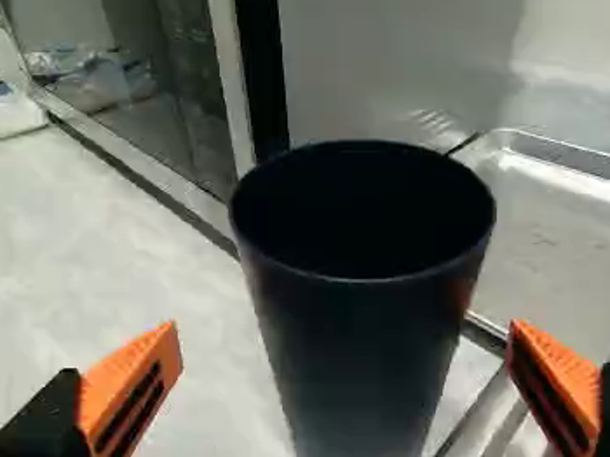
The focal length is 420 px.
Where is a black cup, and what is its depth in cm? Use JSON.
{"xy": [361, 236], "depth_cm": 19.5}
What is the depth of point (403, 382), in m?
0.141
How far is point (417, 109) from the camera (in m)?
0.378
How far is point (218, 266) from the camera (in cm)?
37.1
